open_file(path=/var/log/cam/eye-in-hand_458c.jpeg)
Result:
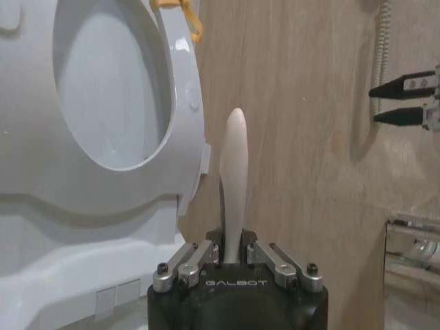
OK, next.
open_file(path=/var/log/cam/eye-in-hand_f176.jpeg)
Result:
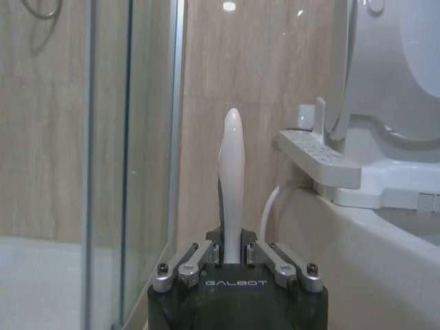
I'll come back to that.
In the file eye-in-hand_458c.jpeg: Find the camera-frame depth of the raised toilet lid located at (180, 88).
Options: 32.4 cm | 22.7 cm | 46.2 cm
46.2 cm
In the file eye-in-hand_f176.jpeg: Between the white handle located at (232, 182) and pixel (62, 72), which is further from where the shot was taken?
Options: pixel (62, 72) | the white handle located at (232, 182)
pixel (62, 72)
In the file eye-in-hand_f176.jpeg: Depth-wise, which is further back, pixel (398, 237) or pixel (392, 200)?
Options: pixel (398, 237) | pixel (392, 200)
pixel (392, 200)
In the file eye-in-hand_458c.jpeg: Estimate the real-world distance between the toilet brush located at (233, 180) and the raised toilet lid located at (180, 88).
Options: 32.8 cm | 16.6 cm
32.8 cm
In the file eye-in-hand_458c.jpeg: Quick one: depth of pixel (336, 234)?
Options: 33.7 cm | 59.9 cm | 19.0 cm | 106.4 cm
59.9 cm
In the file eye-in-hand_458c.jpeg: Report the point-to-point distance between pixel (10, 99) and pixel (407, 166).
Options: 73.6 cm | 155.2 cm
73.6 cm
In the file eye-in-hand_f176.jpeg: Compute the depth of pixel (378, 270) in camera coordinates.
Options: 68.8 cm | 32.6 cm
32.6 cm
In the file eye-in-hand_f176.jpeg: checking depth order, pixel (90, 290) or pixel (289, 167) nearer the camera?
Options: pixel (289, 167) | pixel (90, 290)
pixel (90, 290)
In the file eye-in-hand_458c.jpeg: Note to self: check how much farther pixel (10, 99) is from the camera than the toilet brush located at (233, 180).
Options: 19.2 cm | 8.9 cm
8.9 cm
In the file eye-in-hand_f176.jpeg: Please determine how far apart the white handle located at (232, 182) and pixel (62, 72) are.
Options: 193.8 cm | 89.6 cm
89.6 cm
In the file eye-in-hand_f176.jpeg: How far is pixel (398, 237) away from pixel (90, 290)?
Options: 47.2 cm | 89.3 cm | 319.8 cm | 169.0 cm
47.2 cm
